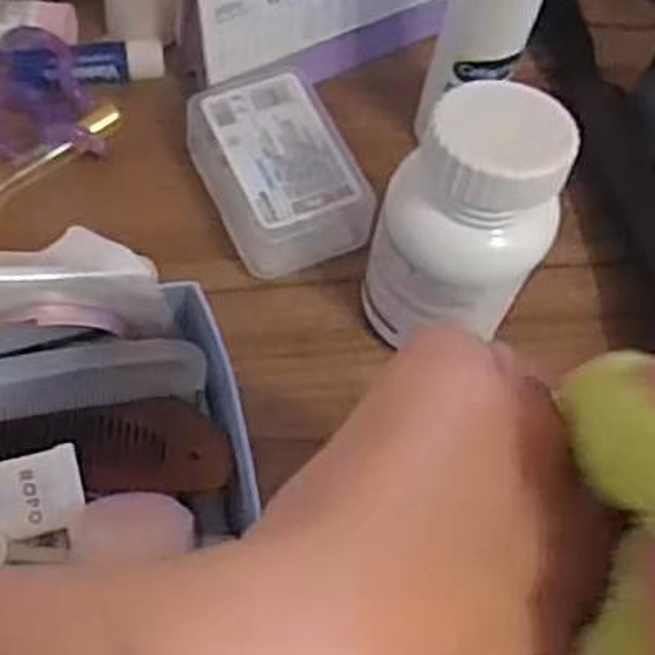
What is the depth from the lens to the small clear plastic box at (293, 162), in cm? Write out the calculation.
Opposite edges: (235, 83), (325, 262)
Actual size across the line of sight ~ 9.4 cm
Size in the image = sqrt((325 - 235)**2 + (262 - 83)**2) = 200 px
Focal length ~ 920 px
Depth = focal length * actual size / size in the image = 920 * 9.4 / 200 = 43.2 cm
